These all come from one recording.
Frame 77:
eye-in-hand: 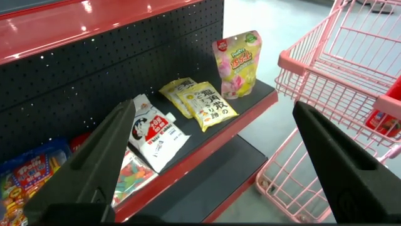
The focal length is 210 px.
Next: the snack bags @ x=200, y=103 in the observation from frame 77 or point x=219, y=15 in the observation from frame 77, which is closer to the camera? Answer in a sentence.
That's the snack bags @ x=200, y=103 in the observation from frame 77.

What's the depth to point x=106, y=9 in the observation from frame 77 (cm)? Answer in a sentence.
That's 23.5 centimeters.

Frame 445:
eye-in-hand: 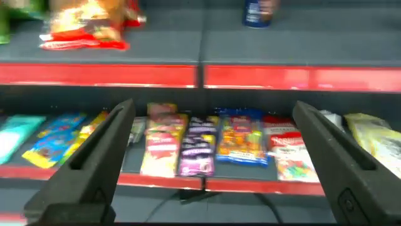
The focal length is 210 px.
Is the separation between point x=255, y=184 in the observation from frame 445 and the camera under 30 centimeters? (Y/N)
N

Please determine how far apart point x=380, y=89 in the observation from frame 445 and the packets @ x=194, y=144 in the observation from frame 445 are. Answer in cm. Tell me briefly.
51.4 centimeters

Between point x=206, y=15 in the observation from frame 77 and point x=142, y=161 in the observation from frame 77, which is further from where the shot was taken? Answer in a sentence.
Point x=206, y=15 in the observation from frame 77 is the more distant one.

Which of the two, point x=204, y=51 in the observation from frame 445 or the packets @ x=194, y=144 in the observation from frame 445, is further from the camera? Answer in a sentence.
The packets @ x=194, y=144 in the observation from frame 445 is more distant.

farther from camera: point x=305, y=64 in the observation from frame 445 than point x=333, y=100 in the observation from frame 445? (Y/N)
N

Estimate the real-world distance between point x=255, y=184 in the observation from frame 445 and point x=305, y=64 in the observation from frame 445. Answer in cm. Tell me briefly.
Somewhere around 42.4 centimeters.

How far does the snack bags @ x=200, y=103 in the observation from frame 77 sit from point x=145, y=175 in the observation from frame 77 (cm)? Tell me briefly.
27.9 centimeters

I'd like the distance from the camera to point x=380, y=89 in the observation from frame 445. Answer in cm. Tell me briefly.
34.9 centimeters from the camera.

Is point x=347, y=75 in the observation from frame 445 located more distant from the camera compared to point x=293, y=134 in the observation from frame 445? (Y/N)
N

